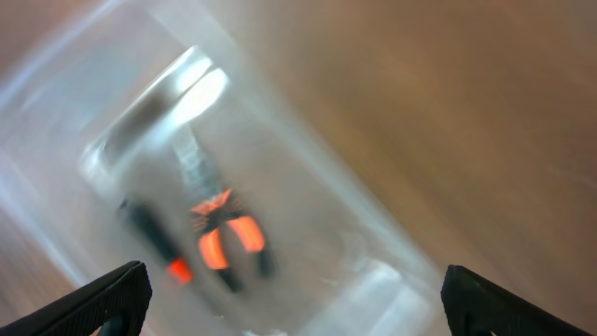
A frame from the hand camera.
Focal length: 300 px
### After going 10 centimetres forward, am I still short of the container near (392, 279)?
Yes

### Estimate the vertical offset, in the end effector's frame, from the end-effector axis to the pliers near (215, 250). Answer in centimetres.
The gripper's vertical error to the pliers near (215, 250), expressed in its own frame, is 14.3 centimetres down.

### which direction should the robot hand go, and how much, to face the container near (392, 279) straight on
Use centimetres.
10.1 centimetres to the right and 17.0 centimetres down, roughly.

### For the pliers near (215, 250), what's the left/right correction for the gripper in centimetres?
For the pliers near (215, 250): 8.7 centimetres to the left.

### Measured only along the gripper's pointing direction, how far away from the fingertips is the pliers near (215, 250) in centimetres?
Approx. 18.3 centimetres.

